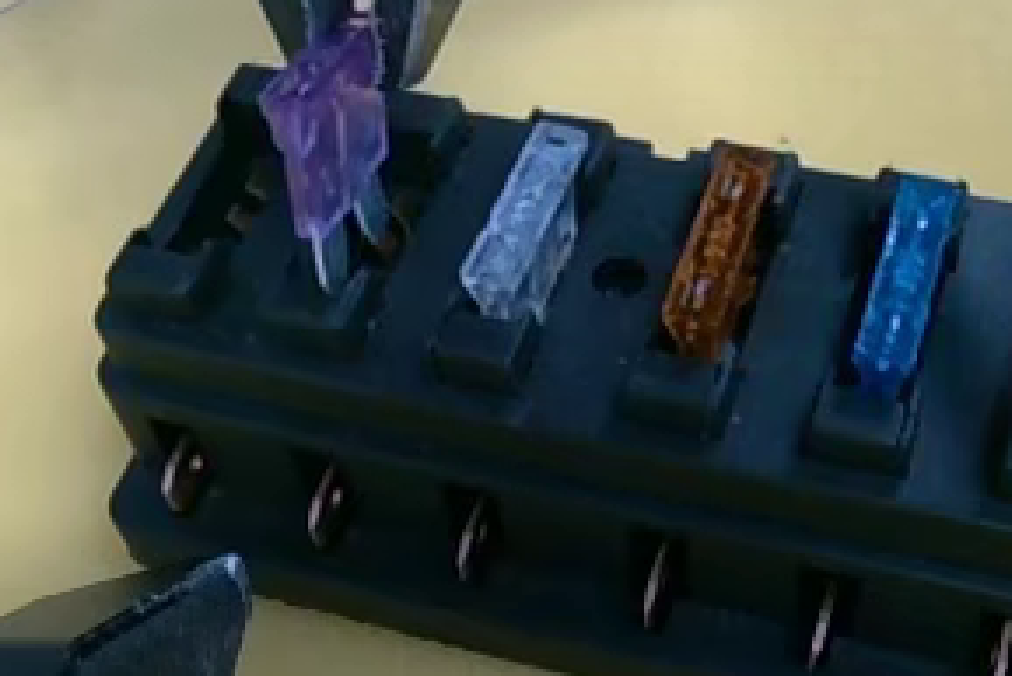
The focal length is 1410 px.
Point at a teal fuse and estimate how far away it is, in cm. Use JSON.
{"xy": [926, 208], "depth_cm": 12.6}
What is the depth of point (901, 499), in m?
0.113
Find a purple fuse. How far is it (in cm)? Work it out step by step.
Pixel: (320, 103)
Edge pixels: (317, 43), (339, 287)
Apparent size = sqrt((339 - 317)^2 + (287 - 43)^2) = 245 px
Physical size ≈ 2.1 cm
Depth = focal length * physical size / apparent size = 1410 * 2.1 / 245 = 12.1 cm
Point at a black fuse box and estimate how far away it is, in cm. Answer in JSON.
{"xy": [754, 541], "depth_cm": 11.8}
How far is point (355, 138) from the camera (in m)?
0.118
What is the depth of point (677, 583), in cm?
12.8
